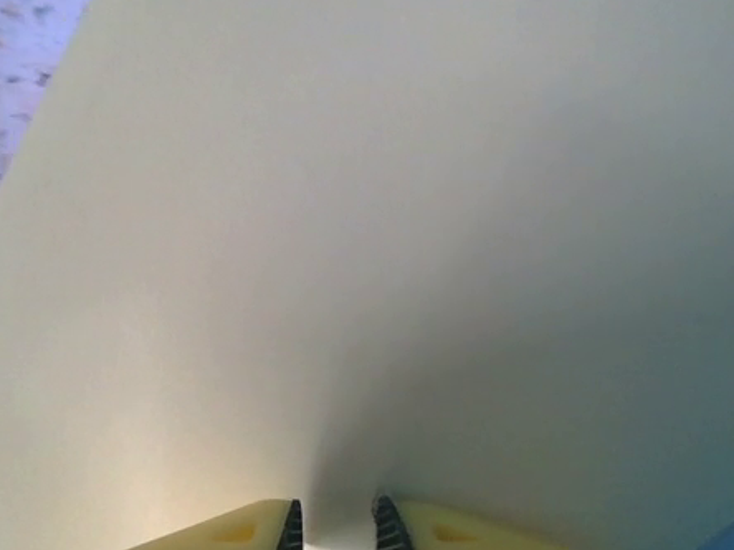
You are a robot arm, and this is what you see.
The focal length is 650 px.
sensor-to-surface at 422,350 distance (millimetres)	84
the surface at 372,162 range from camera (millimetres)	81
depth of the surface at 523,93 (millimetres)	73
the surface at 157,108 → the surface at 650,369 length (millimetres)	73
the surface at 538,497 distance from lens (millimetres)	83
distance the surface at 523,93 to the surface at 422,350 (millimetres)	33
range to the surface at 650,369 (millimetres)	74
